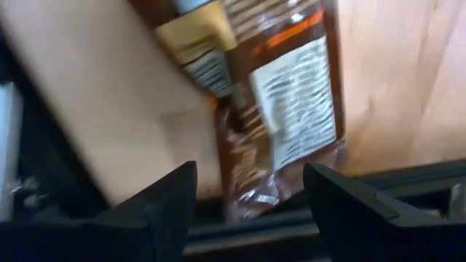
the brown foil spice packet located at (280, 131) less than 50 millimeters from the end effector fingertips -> yes
